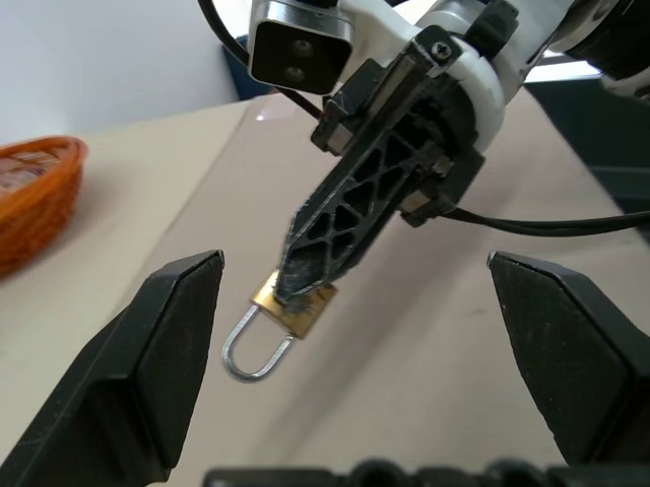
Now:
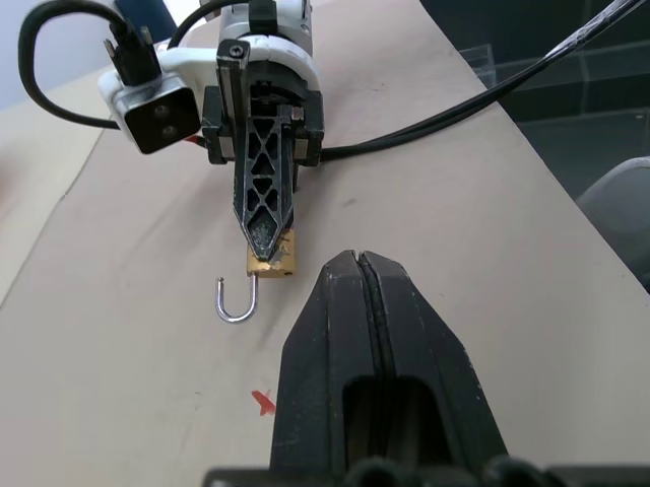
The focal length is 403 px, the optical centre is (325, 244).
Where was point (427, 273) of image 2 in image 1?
hidden
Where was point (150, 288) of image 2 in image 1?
[243, 346]
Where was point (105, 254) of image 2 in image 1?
hidden
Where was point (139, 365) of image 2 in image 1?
[226, 430]
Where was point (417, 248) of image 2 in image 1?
hidden
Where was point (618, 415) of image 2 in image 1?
out of view
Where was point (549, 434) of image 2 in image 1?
out of view
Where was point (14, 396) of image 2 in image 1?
hidden
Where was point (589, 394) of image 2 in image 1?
out of view
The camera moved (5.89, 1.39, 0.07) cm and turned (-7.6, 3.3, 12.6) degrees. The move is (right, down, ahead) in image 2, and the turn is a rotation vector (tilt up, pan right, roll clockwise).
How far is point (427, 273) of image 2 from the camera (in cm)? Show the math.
In image 1: hidden, so can't triangulate
Depth by eye ≈ 20.0 cm
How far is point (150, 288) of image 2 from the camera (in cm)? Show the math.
In image 1: (243, 346)
Lens distortion: small
With the camera's turn undone = (243, 346) rotated by (7.6, -3.3, -12.6) degrees = (239, 309)
Disparity in x = 239 - 150 = 89 px
Pixels from centre = 239 - 325 = -86 px
Depth = (focal length * move right - pixels from centre * move ahead) / disparity = (403 * 5.89 - (-86) * 0.07) / 89 = (2373.67 - (-6.02)) / 89 = 2379.69 / 89 = 26.7 cm
